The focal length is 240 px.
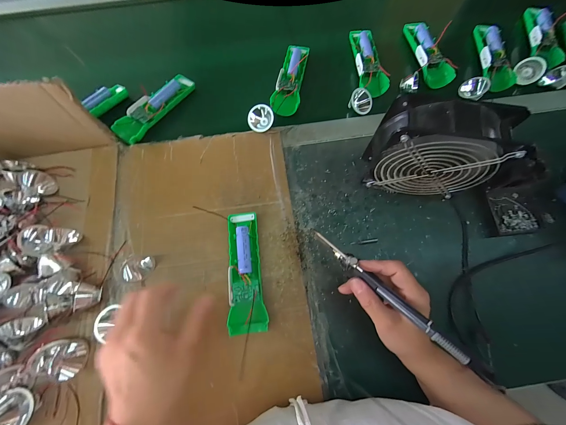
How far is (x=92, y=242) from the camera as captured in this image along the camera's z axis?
1.150 feet

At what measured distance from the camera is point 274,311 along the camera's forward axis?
0.333 metres

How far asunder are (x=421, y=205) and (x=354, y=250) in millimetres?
126

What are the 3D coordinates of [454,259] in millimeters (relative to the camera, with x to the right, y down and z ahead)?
(250, 68, 354)

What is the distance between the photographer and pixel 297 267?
352mm

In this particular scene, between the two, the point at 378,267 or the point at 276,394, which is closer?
the point at 378,267

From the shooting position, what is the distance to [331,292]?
0.345 metres

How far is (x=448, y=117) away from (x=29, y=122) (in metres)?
0.531

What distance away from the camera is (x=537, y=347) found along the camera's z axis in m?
0.447

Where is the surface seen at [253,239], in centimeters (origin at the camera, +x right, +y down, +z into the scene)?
(-4.2, 3.8, 35.1)

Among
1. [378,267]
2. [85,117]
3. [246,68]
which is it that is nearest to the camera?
[378,267]

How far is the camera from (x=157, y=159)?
39.5 centimetres

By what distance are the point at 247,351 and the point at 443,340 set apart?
225 mm

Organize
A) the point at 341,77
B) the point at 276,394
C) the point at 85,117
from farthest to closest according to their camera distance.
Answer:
the point at 341,77 → the point at 85,117 → the point at 276,394

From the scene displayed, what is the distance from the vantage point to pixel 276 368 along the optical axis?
0.315m

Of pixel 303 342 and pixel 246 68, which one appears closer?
pixel 303 342

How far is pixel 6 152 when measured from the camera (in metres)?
0.369

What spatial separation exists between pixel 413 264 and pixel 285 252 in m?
0.189

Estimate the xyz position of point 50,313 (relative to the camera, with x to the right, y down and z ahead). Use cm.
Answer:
(-28.1, 12.2, 29.4)

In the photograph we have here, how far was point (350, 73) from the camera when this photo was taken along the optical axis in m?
0.463

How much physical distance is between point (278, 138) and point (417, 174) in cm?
21.5

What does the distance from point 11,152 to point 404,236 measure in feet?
2.000

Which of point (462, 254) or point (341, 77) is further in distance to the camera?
point (341, 77)
